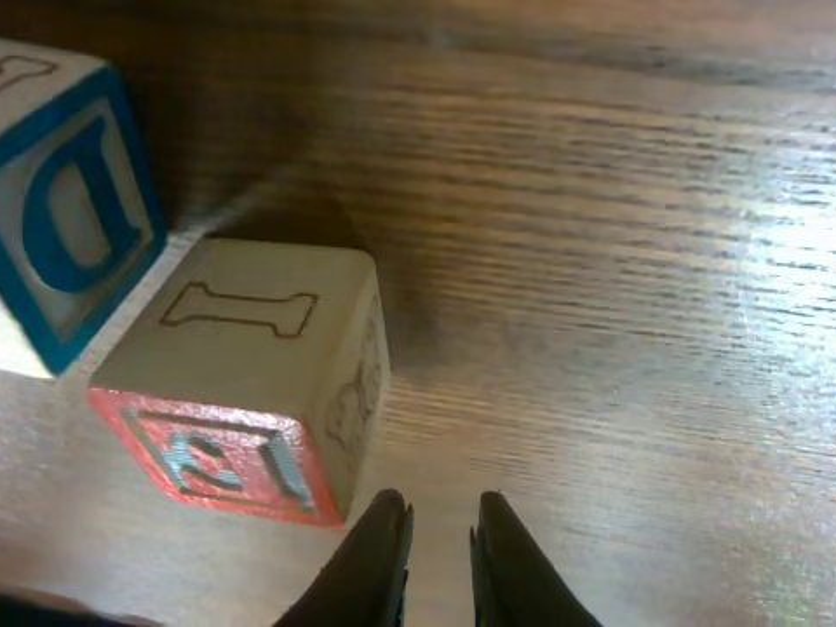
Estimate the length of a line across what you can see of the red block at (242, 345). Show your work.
Physical span: about 4.0 cm
Opposite edges: (215, 510), (259, 243)
Span in the image = sqrt((259 - 215)^2 + (510 - 243)^2) = 271 px
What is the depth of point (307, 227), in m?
0.09
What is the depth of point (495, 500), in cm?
8.7
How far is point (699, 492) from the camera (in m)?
0.11
